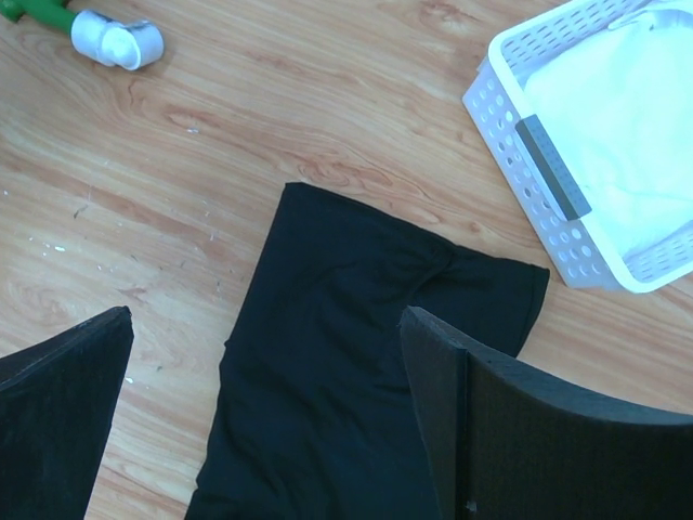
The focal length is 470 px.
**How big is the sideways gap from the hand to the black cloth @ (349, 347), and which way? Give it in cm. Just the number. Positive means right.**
5.6

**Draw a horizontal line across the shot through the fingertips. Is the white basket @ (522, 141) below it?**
no

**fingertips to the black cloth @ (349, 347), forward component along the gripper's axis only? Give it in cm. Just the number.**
10.0

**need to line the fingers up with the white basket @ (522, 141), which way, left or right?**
right

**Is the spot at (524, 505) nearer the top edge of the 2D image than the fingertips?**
no

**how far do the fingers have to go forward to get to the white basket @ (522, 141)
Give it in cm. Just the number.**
20.4

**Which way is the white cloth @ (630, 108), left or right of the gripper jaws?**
right

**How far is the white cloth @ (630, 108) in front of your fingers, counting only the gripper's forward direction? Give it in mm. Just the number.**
244

